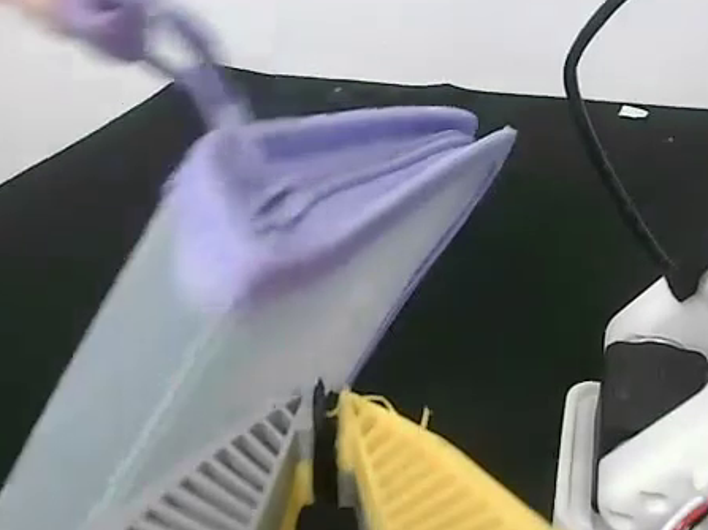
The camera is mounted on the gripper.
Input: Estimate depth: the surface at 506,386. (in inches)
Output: 13.8 inches
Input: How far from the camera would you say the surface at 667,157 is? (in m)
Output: 0.488 meters
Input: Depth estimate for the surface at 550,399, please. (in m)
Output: 0.340 meters
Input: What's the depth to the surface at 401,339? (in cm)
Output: 38.3 centimeters
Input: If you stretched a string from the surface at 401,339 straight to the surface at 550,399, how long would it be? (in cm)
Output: 8.3 centimeters
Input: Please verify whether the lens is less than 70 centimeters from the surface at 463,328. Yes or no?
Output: yes
